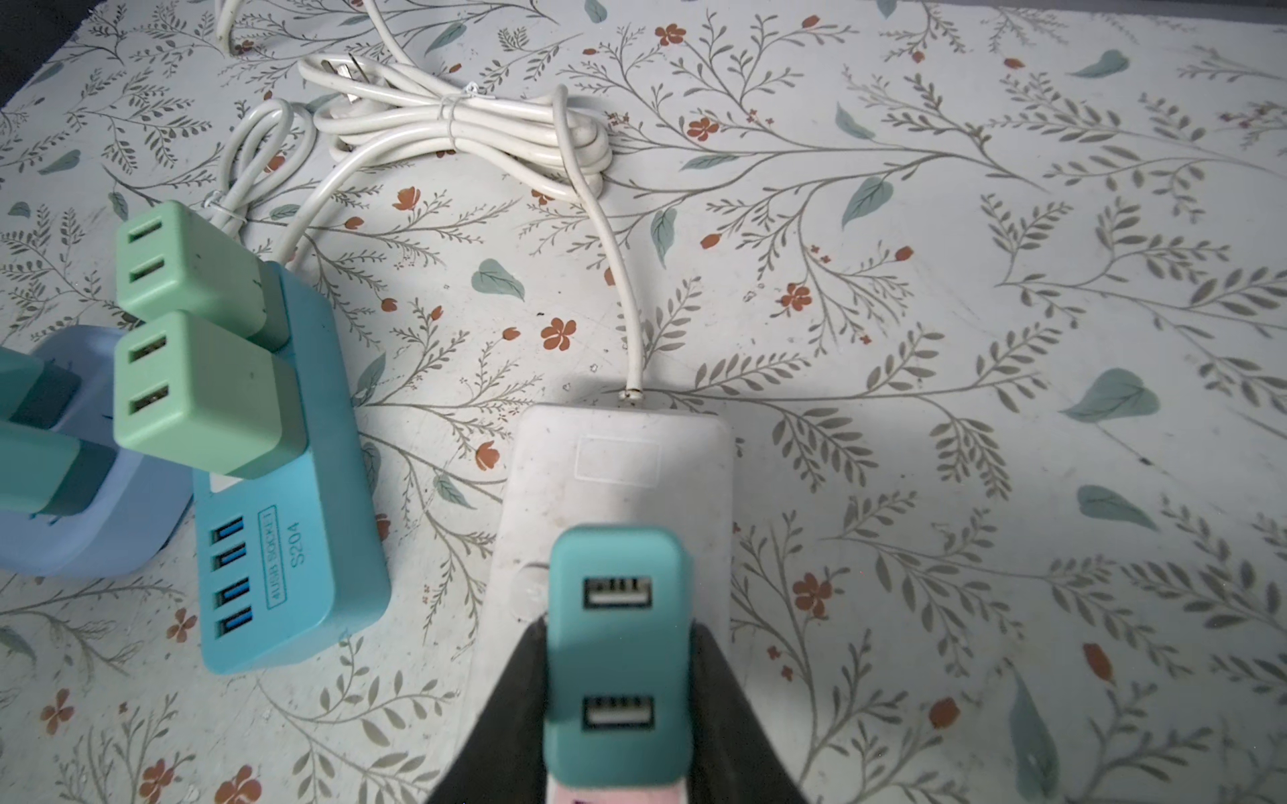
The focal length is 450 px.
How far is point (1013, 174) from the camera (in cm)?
20.5
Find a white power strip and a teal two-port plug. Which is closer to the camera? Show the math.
White power strip: pixel (605, 467), depth ≈ 15.5 cm
Teal two-port plug: pixel (619, 724), depth ≈ 7.8 cm
Depths: 7.8 < 15.5
Closer: teal two-port plug
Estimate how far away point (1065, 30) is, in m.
0.230
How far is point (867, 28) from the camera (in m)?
0.250
